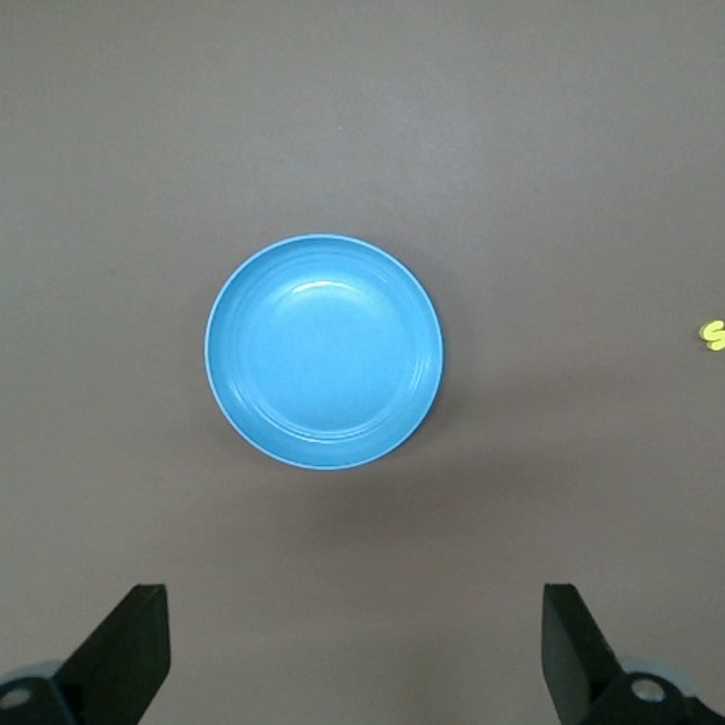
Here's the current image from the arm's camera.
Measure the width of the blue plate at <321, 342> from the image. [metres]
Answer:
It's about 0.198 m across.
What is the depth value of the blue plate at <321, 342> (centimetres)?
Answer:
Somewhere near 54.3 cm.
